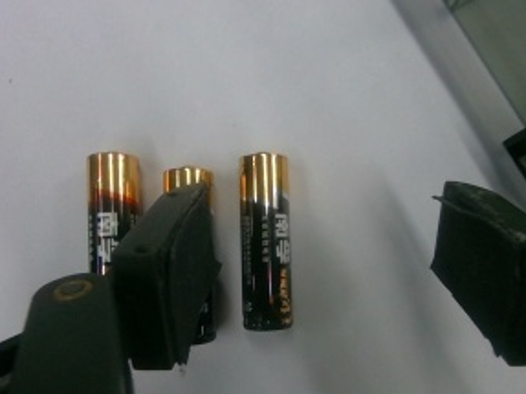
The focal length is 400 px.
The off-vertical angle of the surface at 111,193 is 77 deg.
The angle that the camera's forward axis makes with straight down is 9 deg.
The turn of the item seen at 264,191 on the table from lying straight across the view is 90 deg.
